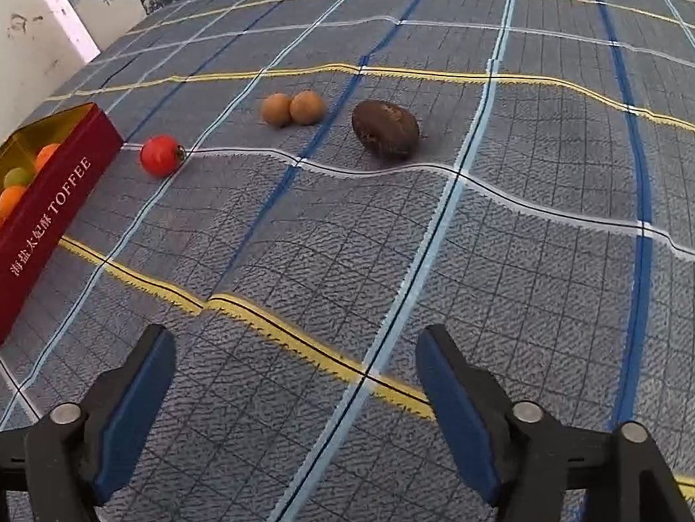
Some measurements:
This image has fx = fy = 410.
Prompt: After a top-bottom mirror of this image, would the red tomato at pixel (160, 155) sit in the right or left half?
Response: left

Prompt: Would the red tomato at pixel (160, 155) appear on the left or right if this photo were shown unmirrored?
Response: left

